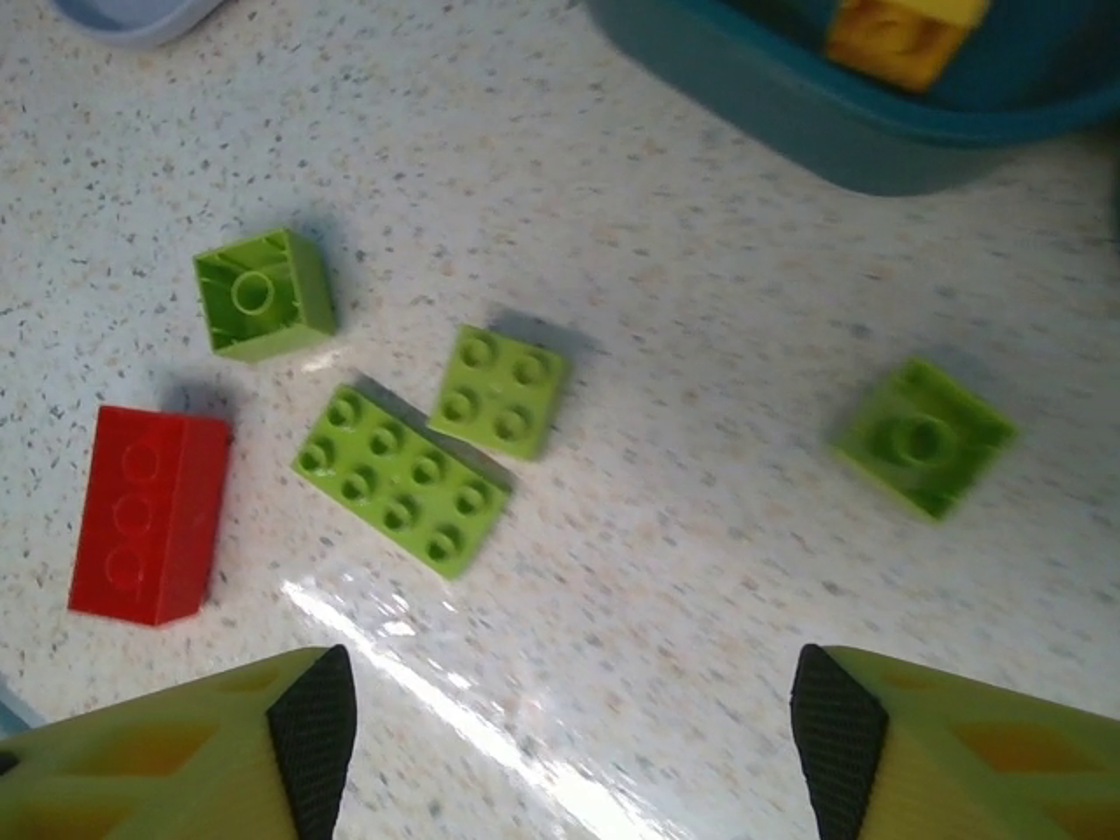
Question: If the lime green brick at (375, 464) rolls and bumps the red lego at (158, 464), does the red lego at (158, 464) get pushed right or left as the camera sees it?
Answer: Left.

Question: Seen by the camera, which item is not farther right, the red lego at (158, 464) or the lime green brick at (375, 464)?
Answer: The red lego.

